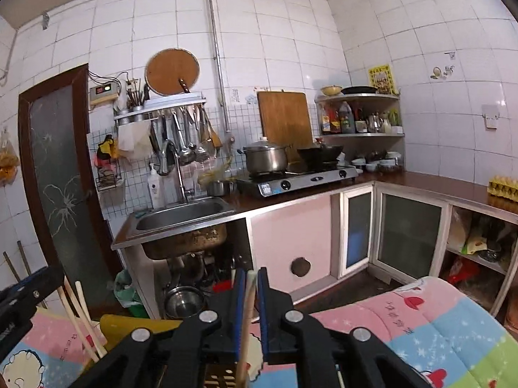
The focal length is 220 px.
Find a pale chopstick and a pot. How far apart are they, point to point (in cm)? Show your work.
Pale chopstick: pixel (72, 319), depth ≈ 13.4 cm
Pot: pixel (265, 156), depth ≈ 117.1 cm
Gap in the image plane ≈ 48.7 cm
Depth gap = 117.1 − 13.4 = 103.7 cm
Straight-line distance = √(gap in the image plane² + depth gap²) = √(48.7² + 103.7²) = 114.6 cm
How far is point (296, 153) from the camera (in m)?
1.435
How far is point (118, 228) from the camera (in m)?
1.311
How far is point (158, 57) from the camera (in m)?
1.106
